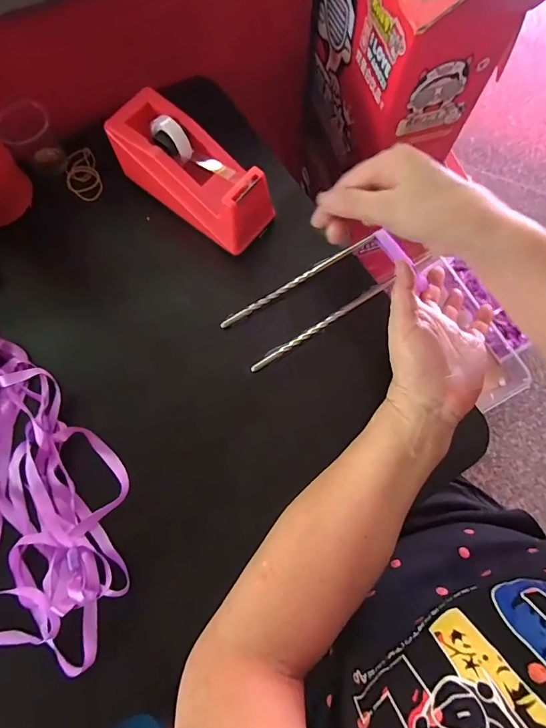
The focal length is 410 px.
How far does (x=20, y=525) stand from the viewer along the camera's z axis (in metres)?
0.323

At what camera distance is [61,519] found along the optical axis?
324mm

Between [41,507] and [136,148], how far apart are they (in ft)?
1.004

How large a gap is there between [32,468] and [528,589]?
36.1 cm

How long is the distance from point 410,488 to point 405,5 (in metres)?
0.385

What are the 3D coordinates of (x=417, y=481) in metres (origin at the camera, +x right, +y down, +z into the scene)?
(0.106, 0.086, 0.300)

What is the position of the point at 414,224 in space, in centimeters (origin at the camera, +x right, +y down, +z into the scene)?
(10.1, -10.0, 29.4)

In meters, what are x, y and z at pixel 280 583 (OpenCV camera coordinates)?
(0.005, 0.141, 0.264)

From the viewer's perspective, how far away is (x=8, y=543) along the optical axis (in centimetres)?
32.7

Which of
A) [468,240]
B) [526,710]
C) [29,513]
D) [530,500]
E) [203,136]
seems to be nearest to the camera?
[526,710]

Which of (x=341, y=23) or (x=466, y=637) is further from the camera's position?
(x=341, y=23)

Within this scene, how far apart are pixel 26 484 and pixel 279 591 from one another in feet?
0.720

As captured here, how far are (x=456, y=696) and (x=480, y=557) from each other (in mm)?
184

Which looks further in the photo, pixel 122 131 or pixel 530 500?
pixel 530 500

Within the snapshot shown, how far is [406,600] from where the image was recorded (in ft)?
1.125

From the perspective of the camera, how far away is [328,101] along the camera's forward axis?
1.699 feet

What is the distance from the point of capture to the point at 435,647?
0.801 feet

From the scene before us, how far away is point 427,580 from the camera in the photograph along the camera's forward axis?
1.178ft

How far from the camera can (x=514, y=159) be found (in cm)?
141.4

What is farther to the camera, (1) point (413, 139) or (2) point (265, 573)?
(1) point (413, 139)

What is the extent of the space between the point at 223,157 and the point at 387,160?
14.7 cm

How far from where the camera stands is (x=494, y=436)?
1.125m

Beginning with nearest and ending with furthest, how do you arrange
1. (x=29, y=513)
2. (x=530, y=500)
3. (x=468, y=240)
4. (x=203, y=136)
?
1. (x=468, y=240)
2. (x=29, y=513)
3. (x=203, y=136)
4. (x=530, y=500)
